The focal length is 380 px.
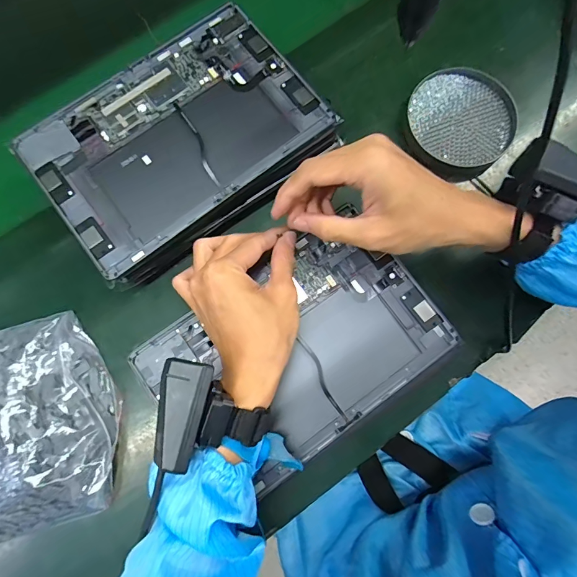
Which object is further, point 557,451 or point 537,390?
point 537,390

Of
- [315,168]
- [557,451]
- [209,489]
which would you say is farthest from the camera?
[557,451]

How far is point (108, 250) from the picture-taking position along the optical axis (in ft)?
1.09

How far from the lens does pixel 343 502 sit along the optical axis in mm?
485

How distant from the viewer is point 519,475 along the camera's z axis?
281 mm

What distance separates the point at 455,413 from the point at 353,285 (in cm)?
25.6

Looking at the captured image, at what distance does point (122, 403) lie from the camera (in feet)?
1.20

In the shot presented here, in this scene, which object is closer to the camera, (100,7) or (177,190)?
(177,190)

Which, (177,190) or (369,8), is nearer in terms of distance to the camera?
(177,190)

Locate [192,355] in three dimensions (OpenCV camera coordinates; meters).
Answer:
(-0.087, 0.061, 0.345)

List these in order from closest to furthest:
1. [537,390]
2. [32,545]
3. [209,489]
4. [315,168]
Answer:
[209,489] < [315,168] < [32,545] < [537,390]

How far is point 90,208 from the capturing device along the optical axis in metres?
0.34

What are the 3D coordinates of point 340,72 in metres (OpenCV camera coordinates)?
(0.060, -0.250, 0.439)

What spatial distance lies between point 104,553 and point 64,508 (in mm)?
53

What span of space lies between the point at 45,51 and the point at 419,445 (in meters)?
0.82

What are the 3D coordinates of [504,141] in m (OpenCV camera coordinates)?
(0.230, -0.156, 0.402)

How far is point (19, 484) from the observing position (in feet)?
1.06

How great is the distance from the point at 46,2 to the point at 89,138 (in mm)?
410

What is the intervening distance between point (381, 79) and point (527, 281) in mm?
271

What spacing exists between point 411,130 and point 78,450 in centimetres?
44.6

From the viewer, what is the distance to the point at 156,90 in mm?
362

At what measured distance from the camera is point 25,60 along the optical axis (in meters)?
0.60

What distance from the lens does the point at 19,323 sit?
368 mm
